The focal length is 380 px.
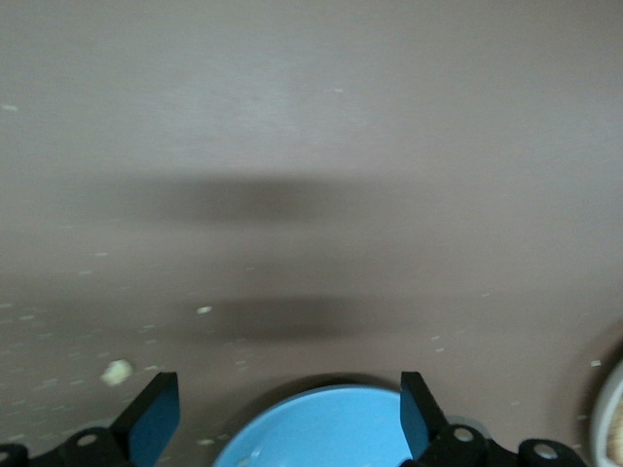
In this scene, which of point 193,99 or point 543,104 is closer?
point 193,99

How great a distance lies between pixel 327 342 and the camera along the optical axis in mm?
278

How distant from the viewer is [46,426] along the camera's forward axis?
0.263m

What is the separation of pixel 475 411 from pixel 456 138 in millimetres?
221

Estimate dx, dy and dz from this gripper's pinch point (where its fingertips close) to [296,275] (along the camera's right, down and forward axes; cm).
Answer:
(-0.2, -3.6, 9.9)

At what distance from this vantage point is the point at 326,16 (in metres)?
0.229

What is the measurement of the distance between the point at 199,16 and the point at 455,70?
0.537 ft

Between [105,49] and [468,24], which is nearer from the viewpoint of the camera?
[105,49]

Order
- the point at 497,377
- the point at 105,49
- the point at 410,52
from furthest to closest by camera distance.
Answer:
the point at 497,377 → the point at 410,52 → the point at 105,49

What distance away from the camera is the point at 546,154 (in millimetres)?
268

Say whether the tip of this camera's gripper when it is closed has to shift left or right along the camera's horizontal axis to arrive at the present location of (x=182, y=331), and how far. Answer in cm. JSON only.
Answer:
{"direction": "left", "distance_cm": 8.1}

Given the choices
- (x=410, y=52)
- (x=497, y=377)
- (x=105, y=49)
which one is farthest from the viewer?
(x=497, y=377)

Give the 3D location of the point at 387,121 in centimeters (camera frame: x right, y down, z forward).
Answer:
(4.8, -7.7, 24.8)

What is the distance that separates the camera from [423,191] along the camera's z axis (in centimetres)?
26.2

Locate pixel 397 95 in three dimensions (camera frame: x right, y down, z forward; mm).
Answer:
(54, -93, 245)

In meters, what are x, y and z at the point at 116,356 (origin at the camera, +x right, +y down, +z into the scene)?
(-0.137, 0.082, 0.258)

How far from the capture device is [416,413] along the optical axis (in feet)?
0.406

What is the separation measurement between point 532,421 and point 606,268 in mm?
143

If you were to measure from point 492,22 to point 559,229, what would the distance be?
0.510 feet

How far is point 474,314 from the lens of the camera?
0.290 meters

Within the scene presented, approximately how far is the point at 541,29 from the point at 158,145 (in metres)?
0.261

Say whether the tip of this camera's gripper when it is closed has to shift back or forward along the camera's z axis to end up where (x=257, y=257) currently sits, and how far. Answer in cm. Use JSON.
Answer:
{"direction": "forward", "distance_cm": 9.2}

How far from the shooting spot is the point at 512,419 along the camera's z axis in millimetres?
317

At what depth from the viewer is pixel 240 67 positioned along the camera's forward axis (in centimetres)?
22.9

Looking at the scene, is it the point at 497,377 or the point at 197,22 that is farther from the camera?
the point at 497,377

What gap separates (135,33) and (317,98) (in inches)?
4.42

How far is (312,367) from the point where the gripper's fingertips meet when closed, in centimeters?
12.1
